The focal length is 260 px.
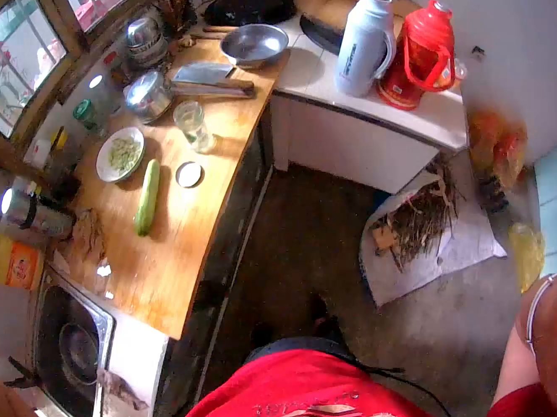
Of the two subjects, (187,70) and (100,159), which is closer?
(100,159)

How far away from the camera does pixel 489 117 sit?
1.223 meters

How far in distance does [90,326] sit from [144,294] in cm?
24.6

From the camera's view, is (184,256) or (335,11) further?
(335,11)

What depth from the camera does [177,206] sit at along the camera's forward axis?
61.1cm

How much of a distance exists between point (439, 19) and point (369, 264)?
1.149m

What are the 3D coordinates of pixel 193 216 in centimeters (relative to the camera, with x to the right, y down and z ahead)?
(-20.6, 1.9, 60.2)

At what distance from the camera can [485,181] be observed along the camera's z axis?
132.6cm

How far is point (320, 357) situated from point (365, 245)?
96.1cm

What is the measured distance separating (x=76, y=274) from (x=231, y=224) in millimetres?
624

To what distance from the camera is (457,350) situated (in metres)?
1.043

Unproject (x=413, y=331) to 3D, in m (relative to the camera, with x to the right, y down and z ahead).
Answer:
(0.721, 0.675, 1.146)

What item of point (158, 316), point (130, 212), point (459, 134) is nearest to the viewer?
point (158, 316)

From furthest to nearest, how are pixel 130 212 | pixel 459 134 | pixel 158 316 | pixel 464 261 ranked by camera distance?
pixel 464 261 → pixel 459 134 → pixel 130 212 → pixel 158 316

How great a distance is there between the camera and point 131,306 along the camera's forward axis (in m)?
0.524

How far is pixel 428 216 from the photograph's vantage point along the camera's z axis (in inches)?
50.65

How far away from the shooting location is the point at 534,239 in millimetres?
1160

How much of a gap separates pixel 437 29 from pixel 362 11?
0.203m

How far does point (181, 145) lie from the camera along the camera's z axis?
0.661 meters

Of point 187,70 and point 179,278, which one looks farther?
point 187,70

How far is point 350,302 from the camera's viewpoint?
1.223m

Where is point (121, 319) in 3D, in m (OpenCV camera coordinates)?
(-0.402, 0.275, 0.518)

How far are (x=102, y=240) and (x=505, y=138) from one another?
225.4 centimetres
